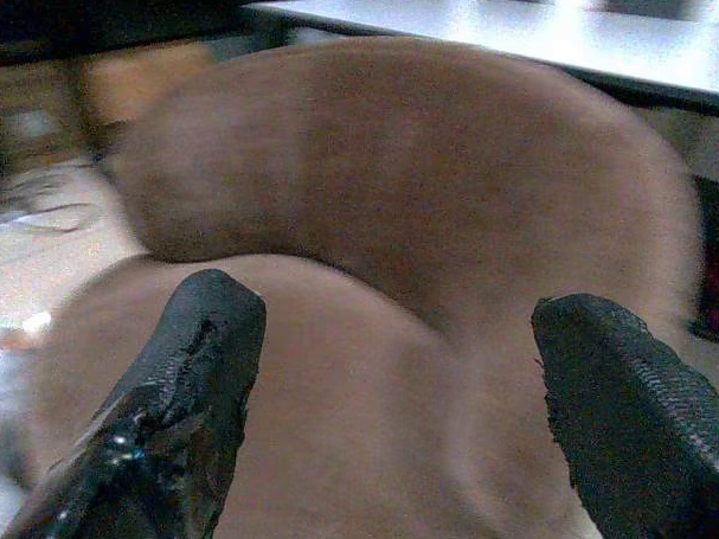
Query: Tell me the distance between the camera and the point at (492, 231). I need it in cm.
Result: 55.2
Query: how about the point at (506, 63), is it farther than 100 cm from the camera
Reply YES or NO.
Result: NO
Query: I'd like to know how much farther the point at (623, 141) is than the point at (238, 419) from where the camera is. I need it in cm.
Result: 41.2
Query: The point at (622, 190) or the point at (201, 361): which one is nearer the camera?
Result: point at (201, 361)
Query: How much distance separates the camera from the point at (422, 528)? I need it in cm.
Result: 46.5
